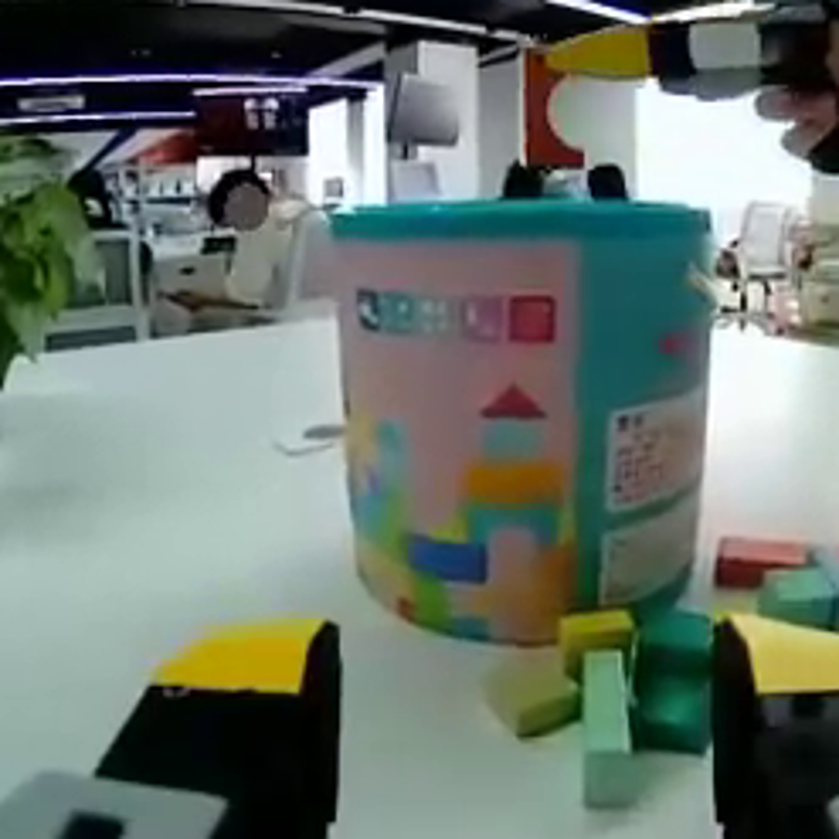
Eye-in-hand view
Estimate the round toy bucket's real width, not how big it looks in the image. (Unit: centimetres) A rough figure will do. 17
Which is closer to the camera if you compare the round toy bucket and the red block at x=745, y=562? round toy bucket
